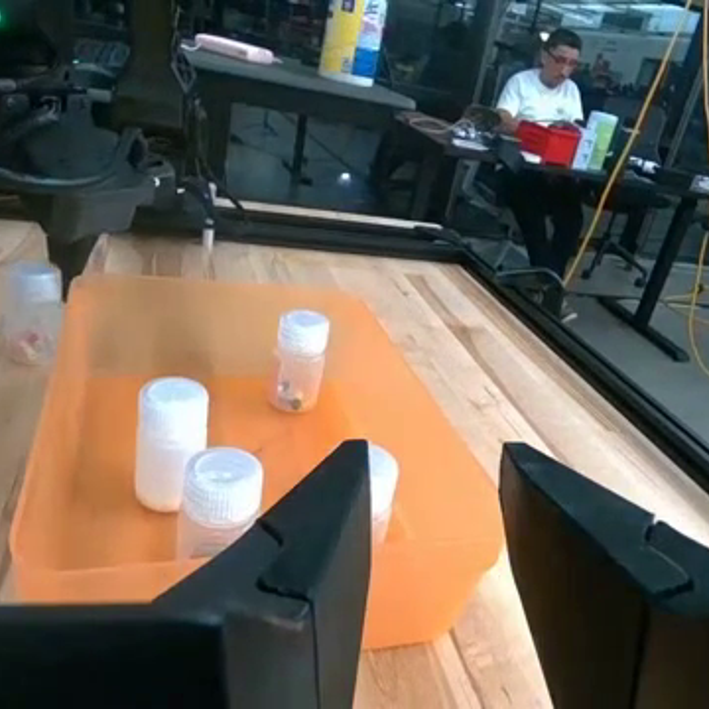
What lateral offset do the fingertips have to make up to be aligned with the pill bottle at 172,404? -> The sideways correction needed to align the end effector with the pill bottle at 172,404 is 4.3 inches to the left.
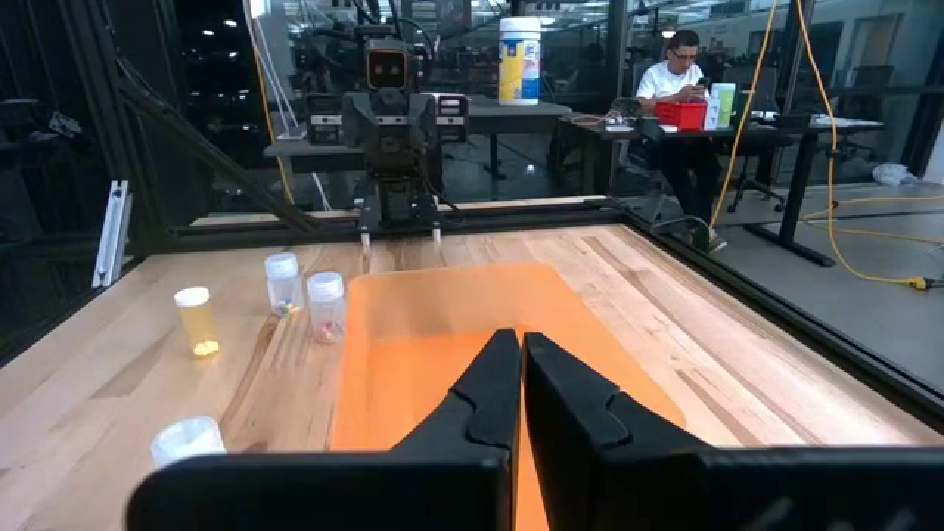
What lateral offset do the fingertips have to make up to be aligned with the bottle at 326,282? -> The sideways correction needed to align the end effector with the bottle at 326,282 is 6.1 inches to the left.
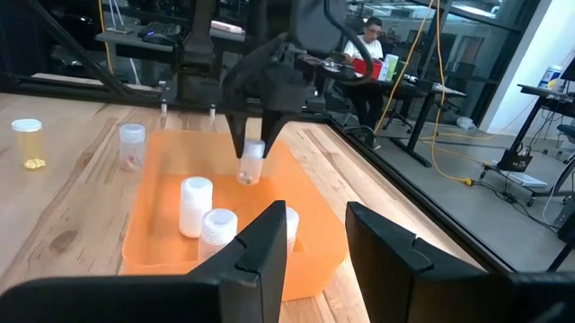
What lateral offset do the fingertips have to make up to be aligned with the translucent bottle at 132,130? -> The sideways correction needed to align the end effector with the translucent bottle at 132,130 is 9.1 inches to the left.
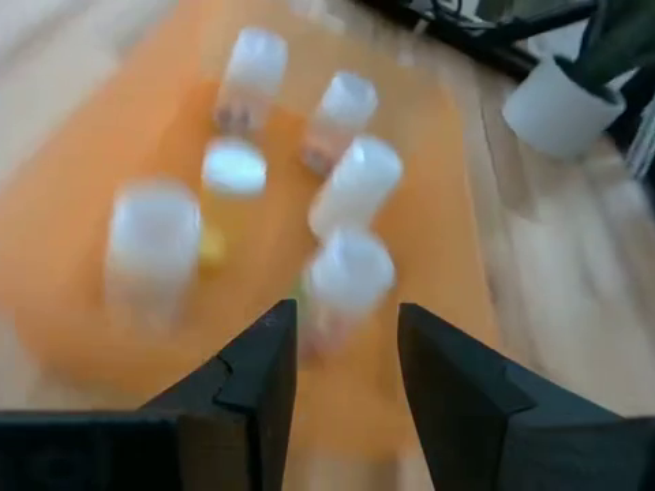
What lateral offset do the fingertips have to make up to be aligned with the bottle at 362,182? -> The sideways correction needed to align the end effector with the bottle at 362,182 is 0.6 inches to the right.
